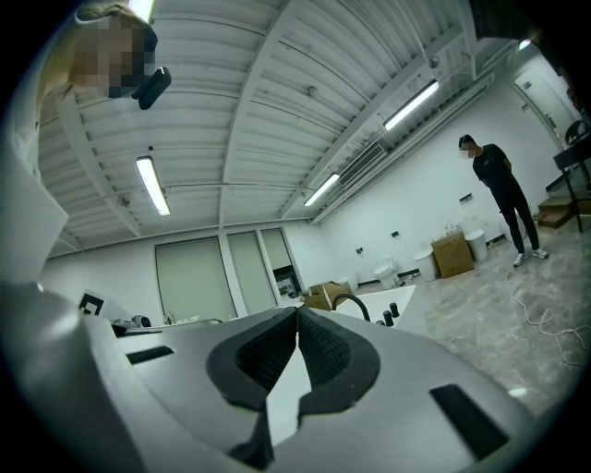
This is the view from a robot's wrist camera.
Input: What's the z-distance of the spot at (242, 277) from the camera? Answer in feet. Leave out the unit.
Output: 10.8
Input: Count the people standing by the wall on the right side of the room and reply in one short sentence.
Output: There is one person standing by the wall on the right.
Input: Does the spot at (181, 141) or the spot at (365, 311) sit farther from the camera?
Output: spot at (181, 141)
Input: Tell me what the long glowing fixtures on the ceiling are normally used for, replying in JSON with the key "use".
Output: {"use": "lighting the room"}
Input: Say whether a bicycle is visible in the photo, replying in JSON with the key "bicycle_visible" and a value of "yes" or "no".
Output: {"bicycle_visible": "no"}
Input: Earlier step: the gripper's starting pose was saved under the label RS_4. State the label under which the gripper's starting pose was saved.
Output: RS_4
